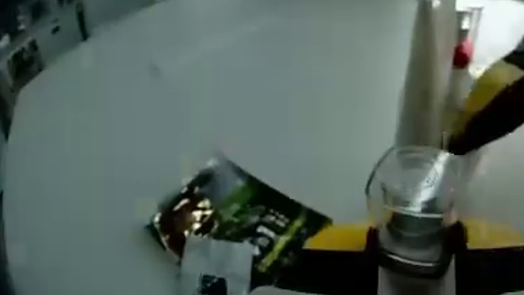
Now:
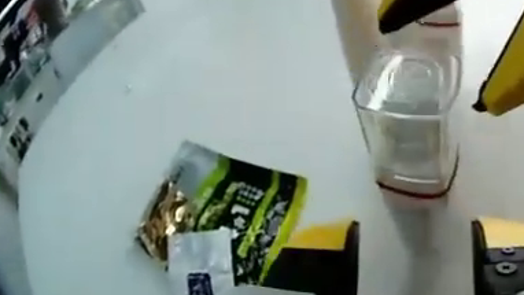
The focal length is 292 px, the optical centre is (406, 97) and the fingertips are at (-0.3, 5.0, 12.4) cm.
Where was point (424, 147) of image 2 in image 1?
[424, 237]
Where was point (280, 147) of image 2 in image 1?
[308, 181]
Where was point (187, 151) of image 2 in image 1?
[216, 162]
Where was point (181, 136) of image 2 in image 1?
[208, 141]
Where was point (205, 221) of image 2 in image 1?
[227, 232]
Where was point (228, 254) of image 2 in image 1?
[248, 267]
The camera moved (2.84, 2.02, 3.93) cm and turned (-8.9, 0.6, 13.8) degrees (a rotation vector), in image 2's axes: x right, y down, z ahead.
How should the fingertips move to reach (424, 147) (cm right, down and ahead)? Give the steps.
In image 1: (424, 237)
Lens distortion: too large to triangulate
Depth ≈ 12.7 cm
Right of the camera = (x − centre x) × depth / focal length = (424 − 406) × 12.7 / 292 = 0.8 cm
Down from the camera = (y − centre y) × depth / focal length = (147 − 97) × 12.7 / 292 = 2.2 cm
From the fingertips = (right, down, depth) − fingertips = (0.8, 2.2, 12.7) − (-0.3, 5.0, 12.4) = (1.1, -2.8, 0.3) cm
Would the fingertips close on that exact spot? no
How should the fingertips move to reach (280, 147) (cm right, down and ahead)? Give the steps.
In image 1: (308, 181)
Lens distortion: too large to triangulate
Depth ≈ 21.4 cm
Right of the camera ≈ -10.0 cm
Down from the camera ≈ 3.9 cm
From the fingertips = (right, down, depth) − fingertips = (-10.0, 3.9, 21.4) − (-0.3, 5.0, 12.4) = (-9.7, -1.1, 9.0) cm
Would the fingertips close on that exact spot? no
